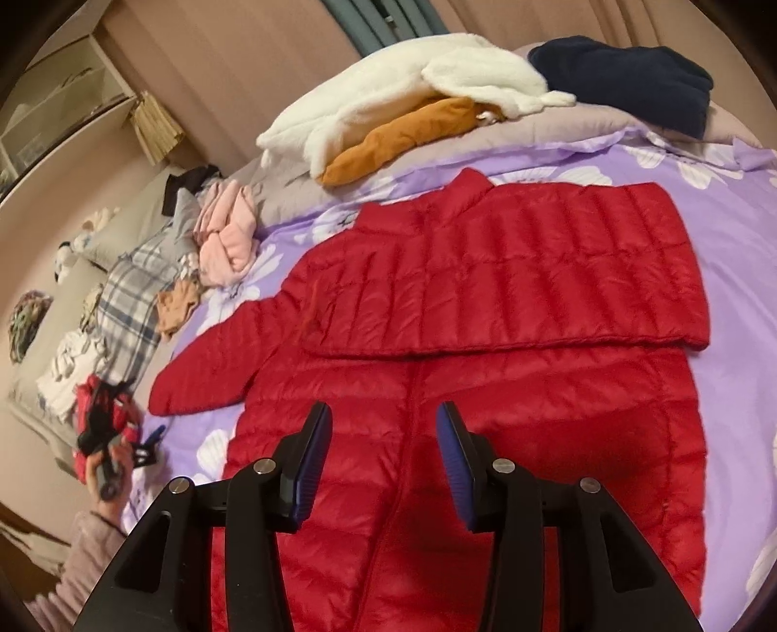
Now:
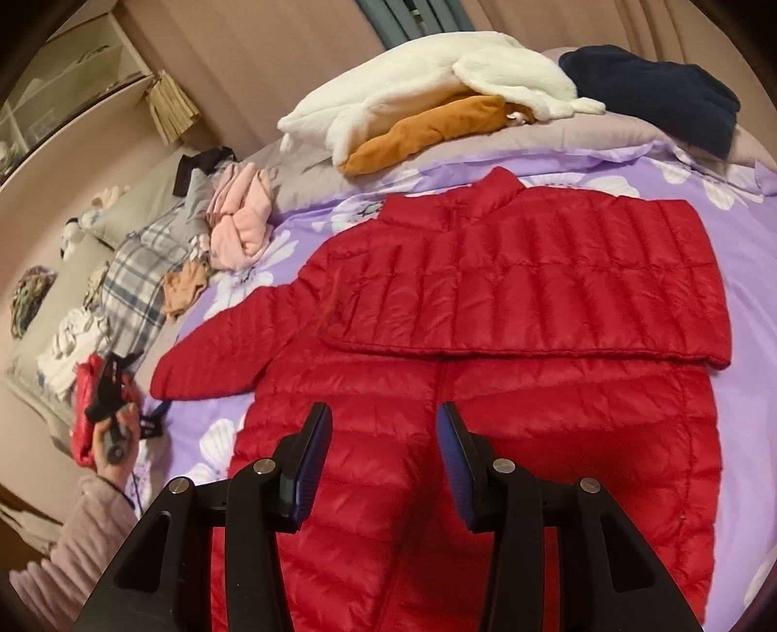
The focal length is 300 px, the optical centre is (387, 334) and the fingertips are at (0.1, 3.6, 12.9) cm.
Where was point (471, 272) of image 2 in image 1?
[438, 273]
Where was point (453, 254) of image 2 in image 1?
[422, 257]
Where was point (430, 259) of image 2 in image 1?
[401, 263]
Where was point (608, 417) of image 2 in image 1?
[577, 407]
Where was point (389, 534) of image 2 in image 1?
[364, 528]
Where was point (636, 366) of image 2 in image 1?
[605, 353]
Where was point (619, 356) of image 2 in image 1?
[586, 344]
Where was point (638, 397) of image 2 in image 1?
[608, 385]
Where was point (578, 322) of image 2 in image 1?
[542, 314]
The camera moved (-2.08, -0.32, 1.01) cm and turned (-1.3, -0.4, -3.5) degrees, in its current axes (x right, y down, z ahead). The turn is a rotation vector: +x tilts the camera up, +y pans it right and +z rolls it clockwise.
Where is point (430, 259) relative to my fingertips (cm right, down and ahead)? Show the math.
Match in image 1: (401, 263)
Lens distortion: too large to triangulate
Estimated depth: about 27.0 cm
Right of the camera: about 4.0 cm
Down from the camera: about -6.9 cm
Offset = (right, down, depth) - fingertips = (4.0, -6.9, 27.0) - (0.1, 3.6, 12.9) = (3.9, -10.5, 14.1) cm
Between the fingers? no
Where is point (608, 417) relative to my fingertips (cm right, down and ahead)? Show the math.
Match in image 1: (577, 407)
Lens distortion: too large to triangulate
Estimated depth: about 13.5 cm
Right of the camera: about 12.9 cm
Down from the camera: about 4.9 cm
Offset = (right, down, depth) - fingertips = (12.9, 4.9, 13.5) - (0.1, 3.6, 12.9) = (12.8, 1.3, 0.6) cm
Between the fingers? no
